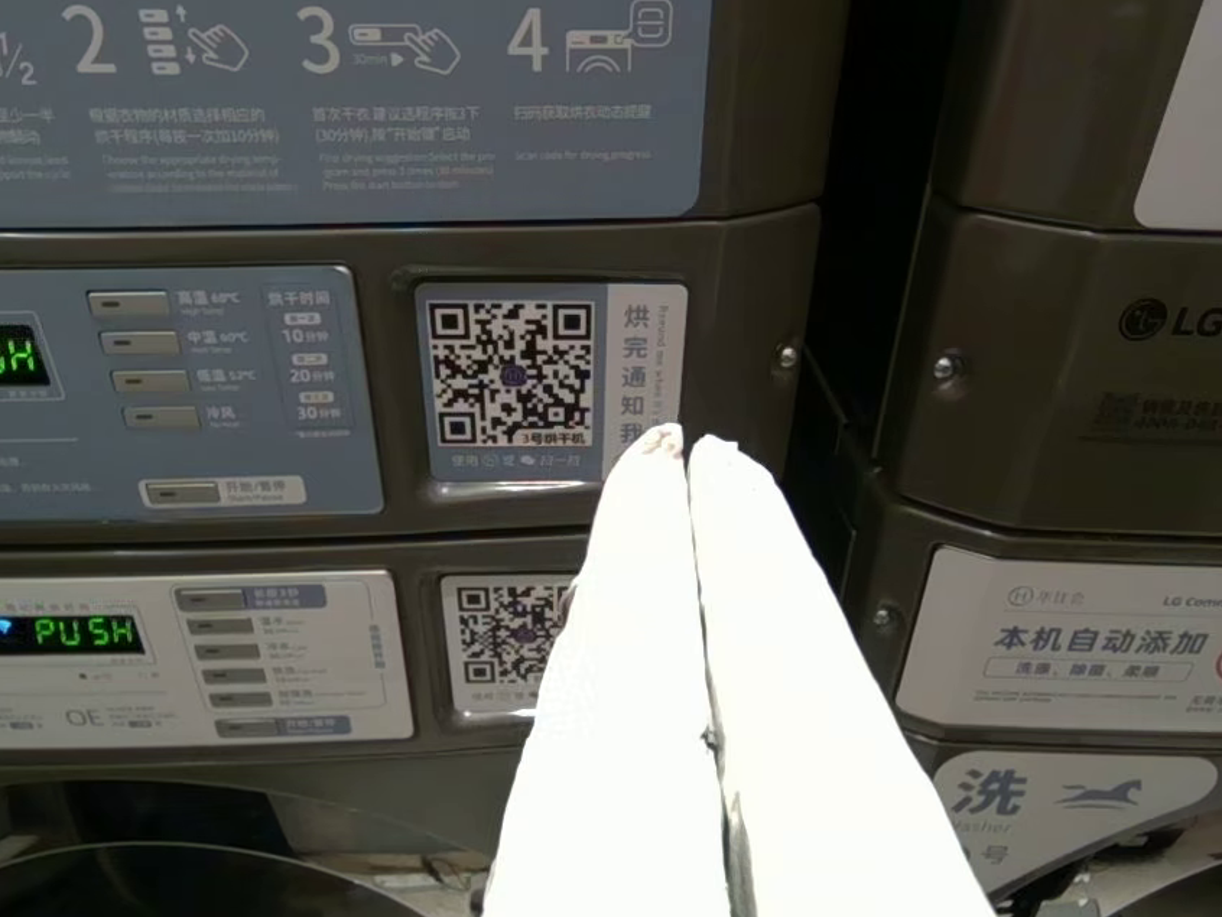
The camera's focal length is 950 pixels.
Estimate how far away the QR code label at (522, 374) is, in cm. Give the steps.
Actual size ≈ 6.1 cm
Opposite edges: (432, 374), (594, 374)
Size in the image = 594 - 432 = 162 px
Distance from the camera = focal length · actual size / size in the image = 950 · 6.1 / 162 = 35.8 cm
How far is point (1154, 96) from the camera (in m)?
0.31
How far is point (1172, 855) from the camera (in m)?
0.55
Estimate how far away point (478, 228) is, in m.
0.32
